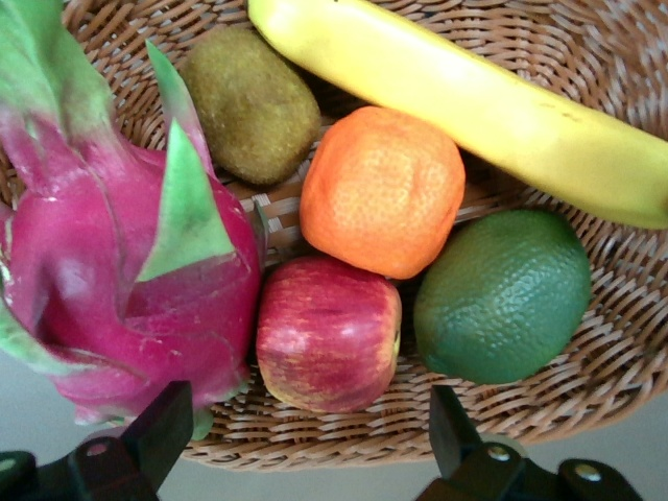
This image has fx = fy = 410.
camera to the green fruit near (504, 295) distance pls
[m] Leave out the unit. 0.159
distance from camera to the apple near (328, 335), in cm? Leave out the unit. 16.4
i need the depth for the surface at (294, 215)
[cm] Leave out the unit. 22.4
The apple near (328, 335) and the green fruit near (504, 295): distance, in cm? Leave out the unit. 7.2
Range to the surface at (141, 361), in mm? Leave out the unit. 143
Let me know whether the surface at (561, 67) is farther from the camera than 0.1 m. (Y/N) Y.
